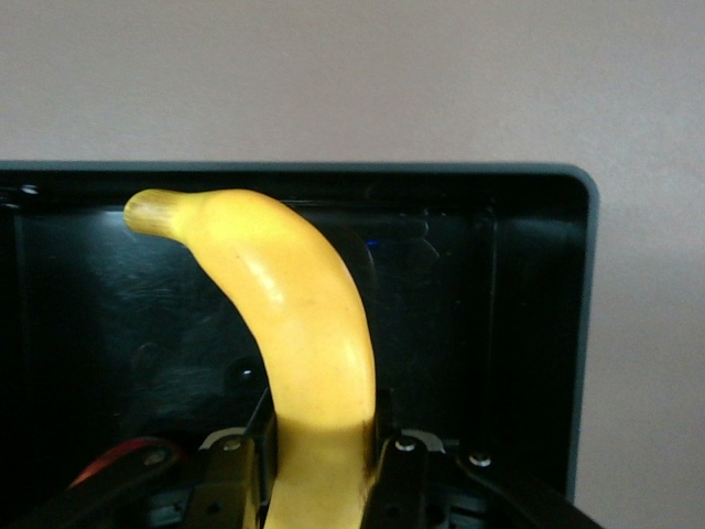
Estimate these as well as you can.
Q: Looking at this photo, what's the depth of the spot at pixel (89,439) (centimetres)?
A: Approximately 28.2 centimetres.
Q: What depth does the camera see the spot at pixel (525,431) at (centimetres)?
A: It's roughly 21.5 centimetres from the lens.
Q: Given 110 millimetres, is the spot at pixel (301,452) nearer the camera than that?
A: no
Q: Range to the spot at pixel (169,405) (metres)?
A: Roughly 0.276 metres.
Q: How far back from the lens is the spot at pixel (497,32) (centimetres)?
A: Somewhere near 24.1 centimetres.
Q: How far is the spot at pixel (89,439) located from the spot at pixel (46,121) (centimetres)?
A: I'd say 20.7 centimetres.
